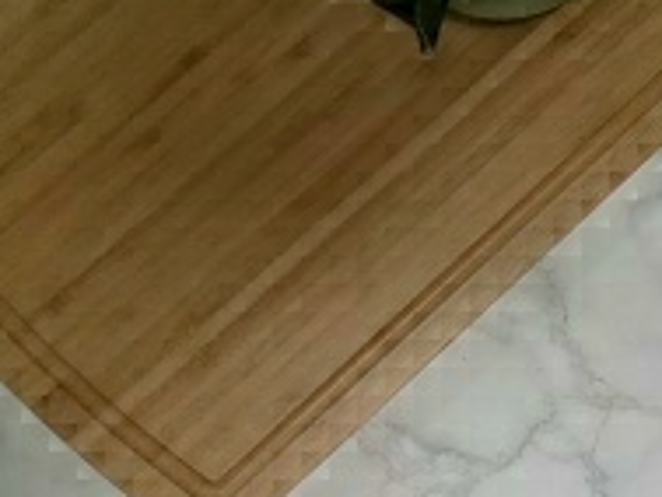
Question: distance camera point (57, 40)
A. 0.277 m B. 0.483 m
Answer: B.

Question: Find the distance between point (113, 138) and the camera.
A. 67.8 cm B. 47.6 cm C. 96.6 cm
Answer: B.

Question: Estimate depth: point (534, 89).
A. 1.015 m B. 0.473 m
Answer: B.

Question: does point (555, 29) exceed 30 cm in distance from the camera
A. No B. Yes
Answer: B.

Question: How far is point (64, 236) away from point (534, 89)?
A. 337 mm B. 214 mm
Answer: B.

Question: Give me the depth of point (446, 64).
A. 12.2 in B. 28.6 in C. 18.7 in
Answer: C.

